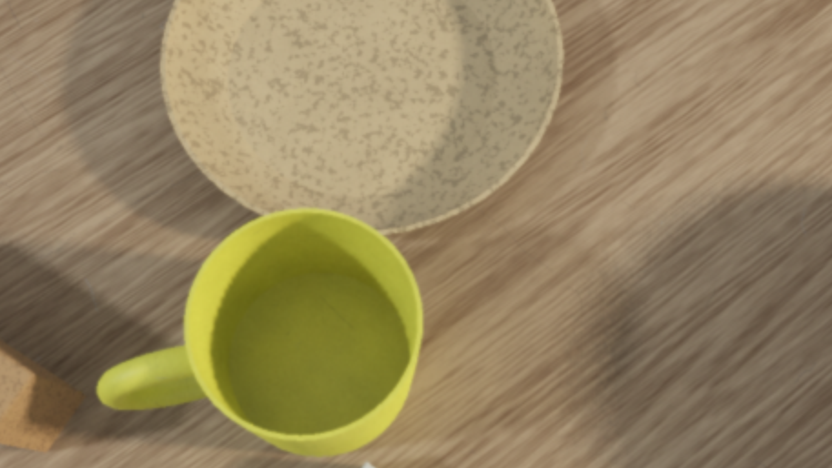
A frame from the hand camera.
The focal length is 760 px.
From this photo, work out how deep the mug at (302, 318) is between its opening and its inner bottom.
0.060 m.
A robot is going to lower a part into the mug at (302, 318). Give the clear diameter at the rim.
0.069 m.
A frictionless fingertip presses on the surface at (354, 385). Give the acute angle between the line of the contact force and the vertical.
0°.
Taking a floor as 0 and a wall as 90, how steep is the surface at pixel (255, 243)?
90°.
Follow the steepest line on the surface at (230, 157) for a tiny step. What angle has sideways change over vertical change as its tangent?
57°.
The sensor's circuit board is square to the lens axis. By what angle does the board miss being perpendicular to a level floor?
69°.
